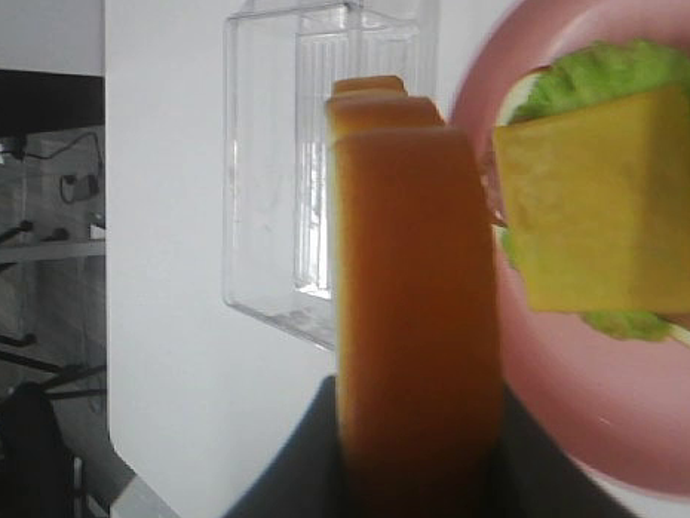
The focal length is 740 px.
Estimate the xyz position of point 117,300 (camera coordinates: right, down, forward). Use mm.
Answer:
(-236, 43, 800)

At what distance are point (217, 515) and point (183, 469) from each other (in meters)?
0.069

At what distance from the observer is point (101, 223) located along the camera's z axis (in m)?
2.822

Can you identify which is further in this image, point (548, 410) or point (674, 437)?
point (548, 410)

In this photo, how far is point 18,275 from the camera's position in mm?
3839

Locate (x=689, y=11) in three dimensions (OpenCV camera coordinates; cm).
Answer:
(13.3, -9.6, 27.7)

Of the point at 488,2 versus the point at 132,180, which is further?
the point at 132,180

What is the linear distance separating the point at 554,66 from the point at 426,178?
0.243m

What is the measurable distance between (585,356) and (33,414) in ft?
7.565

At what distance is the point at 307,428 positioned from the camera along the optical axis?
3.89 inches

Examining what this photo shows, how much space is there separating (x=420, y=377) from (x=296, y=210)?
437 mm

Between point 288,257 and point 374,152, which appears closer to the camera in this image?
point 374,152

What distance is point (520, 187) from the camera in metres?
0.307

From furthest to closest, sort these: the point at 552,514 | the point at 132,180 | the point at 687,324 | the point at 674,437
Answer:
the point at 132,180
the point at 674,437
the point at 687,324
the point at 552,514

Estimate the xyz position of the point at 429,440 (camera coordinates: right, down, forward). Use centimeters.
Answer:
(0.9, 2.0, 8.2)

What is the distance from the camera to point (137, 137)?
723 millimetres

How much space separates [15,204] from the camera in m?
3.673

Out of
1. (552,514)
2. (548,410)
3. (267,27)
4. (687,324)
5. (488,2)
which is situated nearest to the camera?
(552,514)

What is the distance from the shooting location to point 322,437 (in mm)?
96

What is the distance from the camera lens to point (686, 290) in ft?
0.838

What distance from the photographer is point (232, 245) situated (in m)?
0.509

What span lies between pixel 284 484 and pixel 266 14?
402mm

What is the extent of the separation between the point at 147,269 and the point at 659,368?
0.535 m
